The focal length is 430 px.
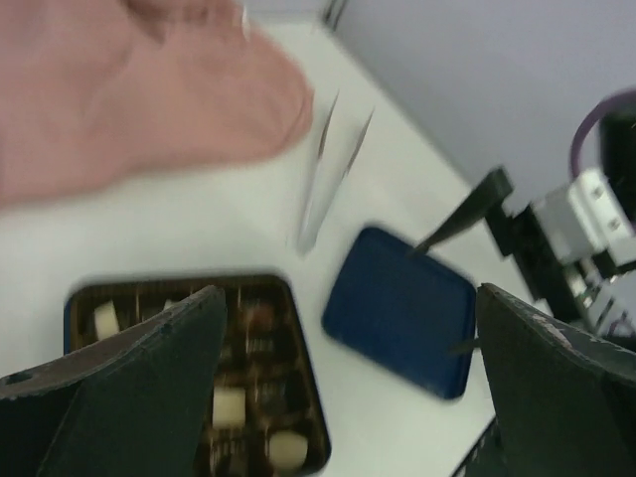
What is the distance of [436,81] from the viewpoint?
79.3 centimetres

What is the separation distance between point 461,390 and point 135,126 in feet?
1.560

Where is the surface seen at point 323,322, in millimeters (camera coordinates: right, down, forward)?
(7, 91, 467)

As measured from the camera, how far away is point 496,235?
1.168 feet

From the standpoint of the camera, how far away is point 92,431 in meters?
0.076

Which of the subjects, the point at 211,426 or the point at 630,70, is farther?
the point at 630,70

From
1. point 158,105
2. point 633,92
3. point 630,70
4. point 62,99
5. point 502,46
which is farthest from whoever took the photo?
point 502,46

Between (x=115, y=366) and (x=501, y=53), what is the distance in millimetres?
768

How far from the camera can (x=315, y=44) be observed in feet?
2.552

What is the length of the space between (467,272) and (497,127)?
0.302 metres

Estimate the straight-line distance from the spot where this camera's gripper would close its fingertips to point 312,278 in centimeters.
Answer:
35.1

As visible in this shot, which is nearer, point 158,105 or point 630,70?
point 158,105

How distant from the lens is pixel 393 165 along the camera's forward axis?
670mm

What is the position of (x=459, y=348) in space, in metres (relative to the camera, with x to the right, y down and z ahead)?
(0.124, 0.096, 0.365)

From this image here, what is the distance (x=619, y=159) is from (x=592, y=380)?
0.281 metres

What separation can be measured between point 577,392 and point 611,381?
0.010 metres

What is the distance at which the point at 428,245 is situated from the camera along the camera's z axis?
0.366m

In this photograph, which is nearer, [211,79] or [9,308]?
[9,308]

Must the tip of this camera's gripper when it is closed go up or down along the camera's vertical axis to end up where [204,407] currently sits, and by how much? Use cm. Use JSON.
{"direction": "down", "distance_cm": 3.0}

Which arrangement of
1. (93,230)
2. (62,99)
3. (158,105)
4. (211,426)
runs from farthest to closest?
(158,105) → (62,99) → (93,230) → (211,426)

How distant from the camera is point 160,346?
10.0cm

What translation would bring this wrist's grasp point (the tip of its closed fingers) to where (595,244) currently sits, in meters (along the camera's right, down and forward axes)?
(0.146, -0.016, 0.080)

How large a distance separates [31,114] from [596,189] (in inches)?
19.58

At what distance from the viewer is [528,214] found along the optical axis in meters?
0.318

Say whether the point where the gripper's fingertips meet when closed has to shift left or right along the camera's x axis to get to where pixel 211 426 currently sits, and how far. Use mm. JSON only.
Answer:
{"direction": "left", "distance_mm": 97}

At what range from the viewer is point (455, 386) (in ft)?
1.582

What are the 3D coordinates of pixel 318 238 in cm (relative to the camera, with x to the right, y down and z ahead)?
(0.2, 0.0, 53.3)
